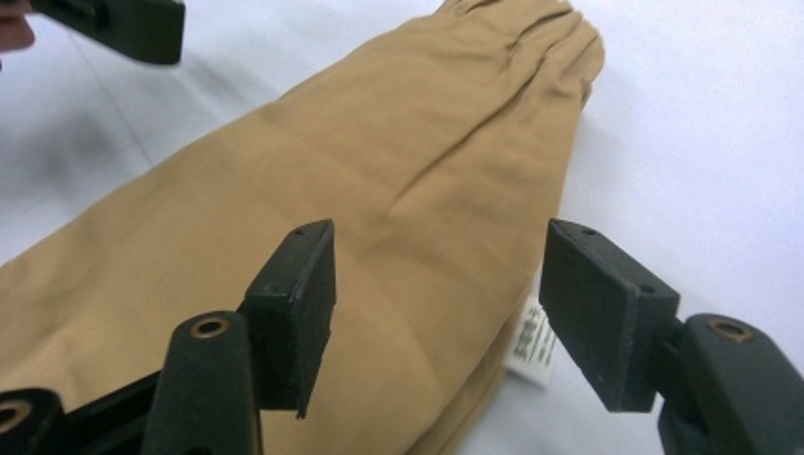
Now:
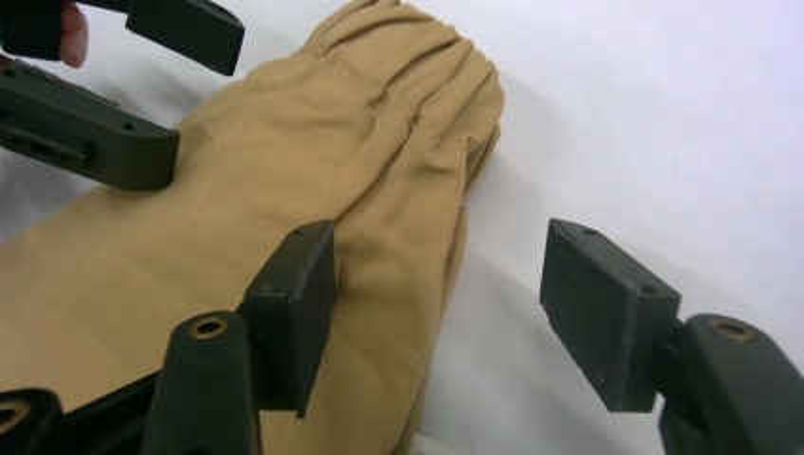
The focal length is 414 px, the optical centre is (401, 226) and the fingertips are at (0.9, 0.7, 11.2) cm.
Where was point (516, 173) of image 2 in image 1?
[598, 125]
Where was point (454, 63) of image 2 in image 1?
[569, 26]
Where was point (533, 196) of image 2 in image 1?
[612, 142]
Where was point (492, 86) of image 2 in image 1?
[597, 46]
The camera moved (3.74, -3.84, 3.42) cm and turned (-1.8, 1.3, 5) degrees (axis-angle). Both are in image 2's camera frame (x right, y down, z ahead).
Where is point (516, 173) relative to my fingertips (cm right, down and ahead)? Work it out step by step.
In image 1: (598, 125)
Lens distortion: small
Without the rotation = (598, 125) rotated by (1.8, -1.3, -5) degrees = (578, 96)
Shift in y = 96 - 173 = -77 px
Pixels from centre = 96 - 226 = -130 px
Depth = (focal length · move down - pixels from centre · move ahead) / shift = (414 · (-3.84) - (-130) · 3.42) / (-77) = (-1589.76 - (-444.6)) / (-77) = -1145.16 / (-77) = 14.9 cm
Right of the camera = (x - centre x) · depth / focal length = (516 - 401) · 14.9 / 414 = 4.1 cm
Down from the camera = (y - centre y) · depth / focal length = (173 - 226) · 14.9 / 414 = -1.9 cm
Offset = (right, down, depth) - fingertips = (4.1, -1.9, 14.9) - (0.9, 0.7, 11.2) = (3.2, -2.6, 3.7) cm
Between the fingers? no
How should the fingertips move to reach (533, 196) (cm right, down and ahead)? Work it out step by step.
In image 1: (612, 142)
Lens distortion: small
Without the rotation = (612, 142) rotated by (1.8, -1.3, -5) degrees = (593, 112)
Shift in y = 112 - 196 = -84 px
Pixels from centre = 112 - 226 = -114 px
Depth = (focal length · move down - pixels from centre · move ahead) / shift = (414 · (-3.84) - (-114) · 3.42) / (-84) = (-1589.76 - (-389.88)) / (-84) = -1199.88 / (-84) = 14.3 cm
Right of the camera = (x - centre x) · depth / focal length = (533 - 401) · 14.3 / 414 = 4.6 cm
Down from the camera = (y - centre y) · depth / focal length = (196 - 226) · 14.3 / 414 = -1.0 cm
Offset = (right, down, depth) - fingertips = (4.6, -1.0, 14.3) - (0.9, 0.7, 11.2) = (3.7, -1.7, 3.1) cm
Between the fingers? no
